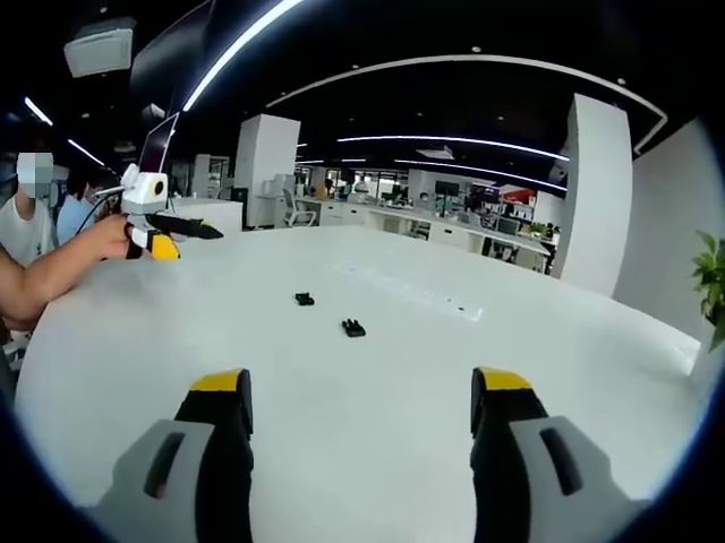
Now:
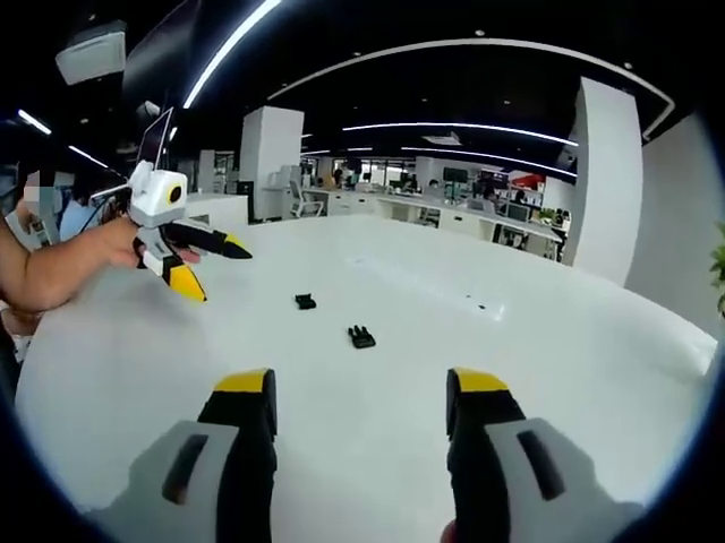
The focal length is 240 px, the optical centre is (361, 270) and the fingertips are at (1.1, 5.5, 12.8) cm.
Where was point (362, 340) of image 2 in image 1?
[354, 331]
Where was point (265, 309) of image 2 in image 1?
[264, 306]
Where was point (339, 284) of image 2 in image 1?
[334, 287]
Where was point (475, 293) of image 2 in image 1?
[461, 300]
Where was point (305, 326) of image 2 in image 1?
[302, 321]
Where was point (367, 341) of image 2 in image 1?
[359, 332]
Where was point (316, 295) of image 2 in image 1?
[313, 294]
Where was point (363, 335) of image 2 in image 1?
[355, 327]
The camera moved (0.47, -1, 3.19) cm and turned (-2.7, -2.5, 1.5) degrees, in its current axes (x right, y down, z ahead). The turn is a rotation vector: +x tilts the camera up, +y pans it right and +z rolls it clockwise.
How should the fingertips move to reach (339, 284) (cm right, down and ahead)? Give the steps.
Same point in image 1: (334, 287)
Lens distortion: small
Corrected for the turn = (334, 287) rotated by (2.7, 2.5, -1.5) degrees = (345, 276)
Disparity in y = 276 - 284 = -8 px, too small to triangulate
Depth by eye ≈ 34.0 cm
Right of the camera = (x - centre x) * depth / focal length = (339 - 361) * 34.0 / 240 = -3.1 cm
Down from the camera = (y - centre y) * depth / focal length = (284 - 270) * 34.0 / 240 = 2.0 cm
Offset = (right, down, depth) - fingertips = (-3.1, 2.0, 34.0) - (1.1, 5.5, 12.8) = (-4.2, -3.5, 21.2) cm
Is that point where the fingertips would close? no
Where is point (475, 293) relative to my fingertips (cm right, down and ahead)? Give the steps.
Same point in image 1: (461, 300)
Lens distortion: small
Corrected for the turn = (461, 300) rotated by (2.7, 2.5, -1.5) degrees = (474, 286)
Disparity in y = 286 - 293 = -7 px, too small to triangulate
Depth by eye ≈ 34.0 cm
Right of the camera ≈ 17.6 cm
Down from the camera ≈ 3.6 cm
Offset = (right, down, depth) - fingertips = (17.6, 3.6, 34.0) - (1.1, 5.5, 12.8) = (16.5, -1.9, 21.2) cm
Is that point where the fingertips would close? no
